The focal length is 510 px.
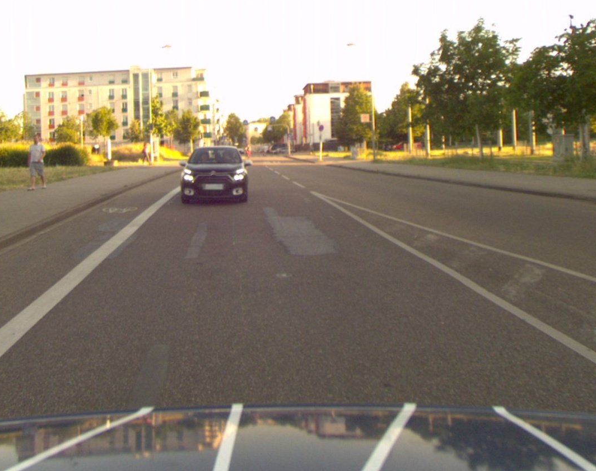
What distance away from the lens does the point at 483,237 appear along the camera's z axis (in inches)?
357

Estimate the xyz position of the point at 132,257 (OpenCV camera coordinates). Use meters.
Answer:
(-2.46, 0.31, 7.43)

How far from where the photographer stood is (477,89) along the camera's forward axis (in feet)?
90.0

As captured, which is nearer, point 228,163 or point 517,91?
point 228,163

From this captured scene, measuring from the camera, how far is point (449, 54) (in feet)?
91.5

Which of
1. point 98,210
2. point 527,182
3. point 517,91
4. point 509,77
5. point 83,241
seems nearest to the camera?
point 83,241

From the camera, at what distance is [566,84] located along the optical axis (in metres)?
20.4

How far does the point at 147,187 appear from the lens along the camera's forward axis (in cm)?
1837

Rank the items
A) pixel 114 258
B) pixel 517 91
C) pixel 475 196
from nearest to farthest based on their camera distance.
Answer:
pixel 114 258 < pixel 475 196 < pixel 517 91

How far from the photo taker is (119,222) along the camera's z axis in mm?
10488

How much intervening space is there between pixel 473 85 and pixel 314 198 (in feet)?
57.2

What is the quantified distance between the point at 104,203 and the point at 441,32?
22.1m

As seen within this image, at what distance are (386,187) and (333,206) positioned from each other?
616 cm

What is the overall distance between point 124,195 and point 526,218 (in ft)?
36.2

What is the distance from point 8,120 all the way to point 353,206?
68937 millimetres

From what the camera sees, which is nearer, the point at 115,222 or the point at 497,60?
the point at 115,222

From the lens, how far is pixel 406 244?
844 cm

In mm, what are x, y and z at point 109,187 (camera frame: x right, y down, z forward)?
(-6569, -1620, 16974)

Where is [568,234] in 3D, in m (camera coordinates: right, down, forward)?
(4.60, -0.09, 9.55)

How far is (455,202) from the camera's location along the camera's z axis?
14.0 m

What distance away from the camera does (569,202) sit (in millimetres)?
14137

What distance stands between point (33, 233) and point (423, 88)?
81.3 feet

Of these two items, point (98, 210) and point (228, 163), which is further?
point (228, 163)
